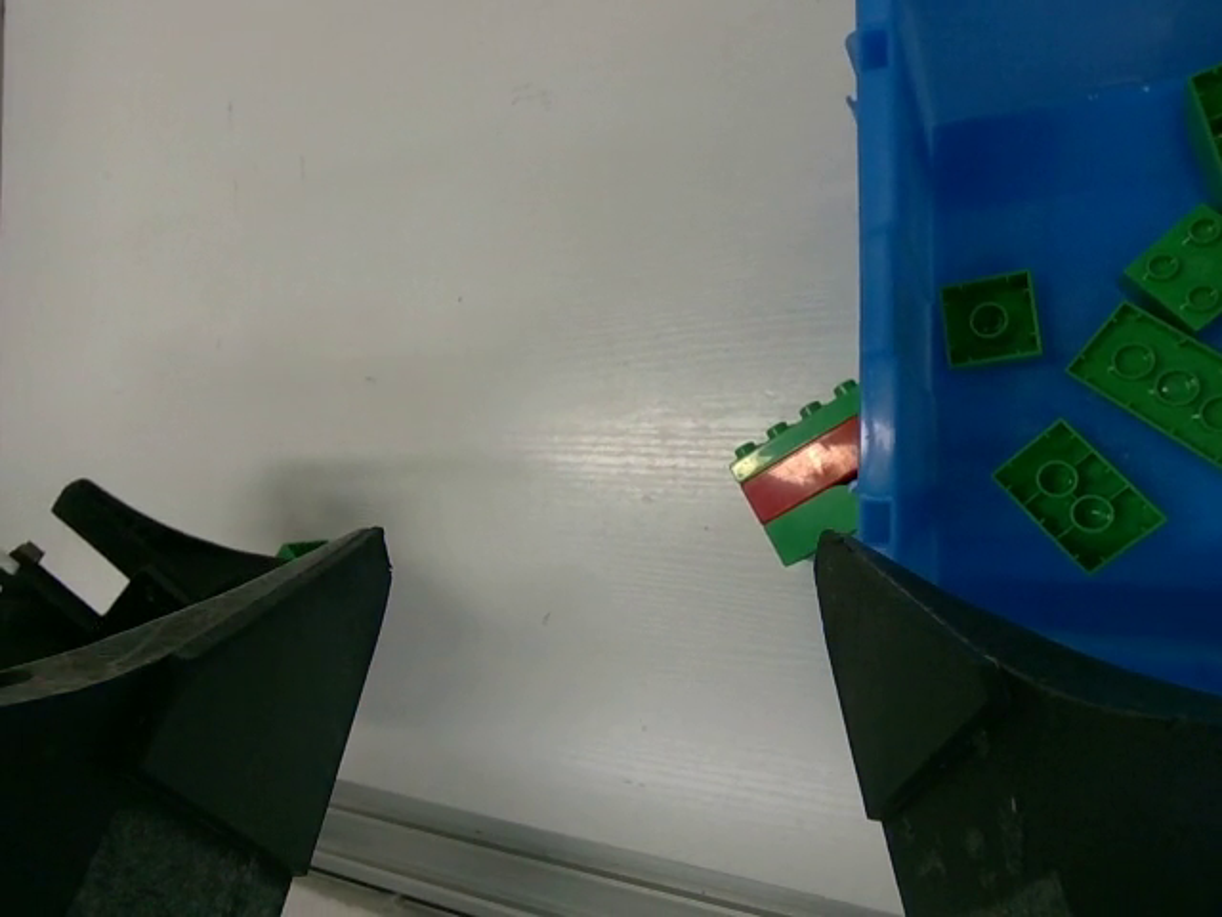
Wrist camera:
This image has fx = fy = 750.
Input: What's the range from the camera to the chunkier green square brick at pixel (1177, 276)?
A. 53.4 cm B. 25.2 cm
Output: B
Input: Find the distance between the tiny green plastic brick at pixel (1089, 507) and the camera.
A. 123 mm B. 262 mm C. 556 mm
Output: B
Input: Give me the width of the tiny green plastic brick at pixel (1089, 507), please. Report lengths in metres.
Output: 0.032 m
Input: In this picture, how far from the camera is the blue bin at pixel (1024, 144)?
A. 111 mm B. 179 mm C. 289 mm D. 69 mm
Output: C
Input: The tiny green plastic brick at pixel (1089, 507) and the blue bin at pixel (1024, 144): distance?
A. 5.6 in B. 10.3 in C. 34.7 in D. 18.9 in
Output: A
